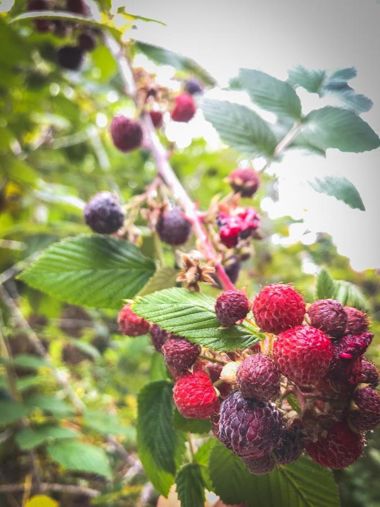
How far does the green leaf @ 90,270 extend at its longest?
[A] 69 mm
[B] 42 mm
B
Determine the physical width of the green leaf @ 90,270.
22 mm
